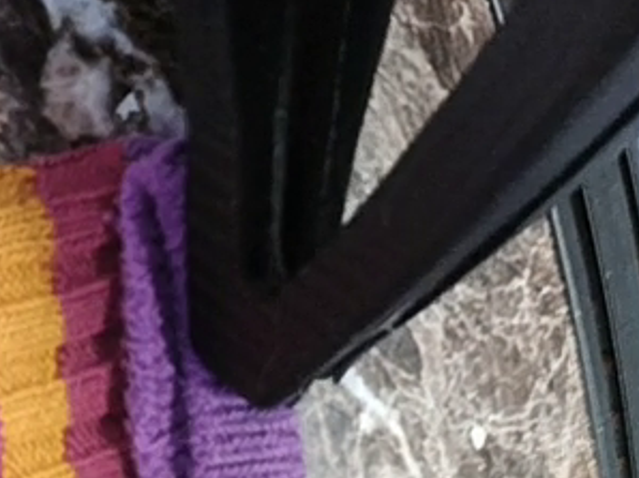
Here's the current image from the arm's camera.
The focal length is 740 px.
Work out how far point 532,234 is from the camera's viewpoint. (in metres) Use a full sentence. The range from the camera to point 532,234 is 0.160m.
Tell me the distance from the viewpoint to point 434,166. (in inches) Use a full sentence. From the viewpoint of this photo, point 434,166 is 2.6in away.
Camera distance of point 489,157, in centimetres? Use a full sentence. In camera coordinates, point 489,157 has a depth of 6.2cm.
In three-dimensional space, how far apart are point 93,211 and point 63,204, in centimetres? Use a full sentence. As the crow flies, point 93,211 to point 63,204 is 0.4cm.
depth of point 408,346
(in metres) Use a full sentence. Looking through the camera, point 408,346 is about 0.134m away.
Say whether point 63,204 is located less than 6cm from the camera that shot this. No
